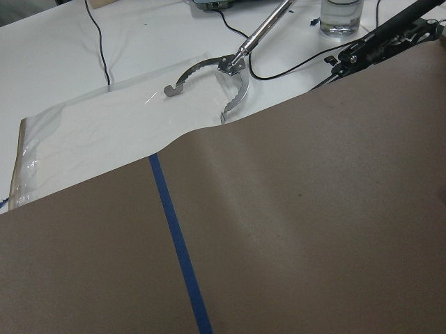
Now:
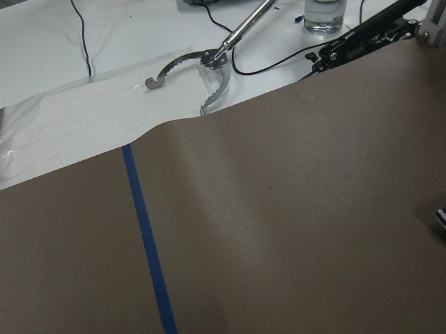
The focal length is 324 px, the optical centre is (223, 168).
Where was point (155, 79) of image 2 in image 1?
[173, 87]
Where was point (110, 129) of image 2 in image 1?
[131, 137]
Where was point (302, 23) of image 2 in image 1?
[318, 26]
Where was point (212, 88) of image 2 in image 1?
[231, 94]
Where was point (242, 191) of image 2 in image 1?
[272, 198]
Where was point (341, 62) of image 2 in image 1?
[361, 65]
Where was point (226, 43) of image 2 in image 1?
[243, 49]
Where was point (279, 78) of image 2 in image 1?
[298, 83]
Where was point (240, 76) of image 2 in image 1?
[258, 81]
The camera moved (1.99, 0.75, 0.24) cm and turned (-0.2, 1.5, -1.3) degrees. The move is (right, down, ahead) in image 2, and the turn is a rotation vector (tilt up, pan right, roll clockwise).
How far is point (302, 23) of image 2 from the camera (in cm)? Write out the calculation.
In image 1: (318, 26)
Lens distortion: small
Without the rotation = (318, 26) rotated by (0.2, -1.5, 1.3) degrees = (312, 28)
Shift in x = 312 - 302 = 10 px
Pixels from centre = 312 - 223 = 89 px
Depth = (focal length × move right - pixels from centre × move ahead) / shift = (324 × 1.99 - 89 × 0.24) / 10 = (644.76 - 21.36) / 10 = 623.4 / 10 = 62.3 cm
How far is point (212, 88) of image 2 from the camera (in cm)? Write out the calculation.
In image 1: (231, 94)
Lens distortion: small
Without the rotation = (231, 94) rotated by (0.2, -1.5, 1.3) degrees = (224, 93)
Shift in x = 224 - 212 = 12 px
Pixels from centre = 224 - 223 = 1 px
Depth = (focal length × move right - pixels from centre × move ahead) / shift = (324 × 1.99 - 1 × 0.24) / 12 = (644.76 - 0.24) / 12 = 644.52 / 12 = 53.7 cm
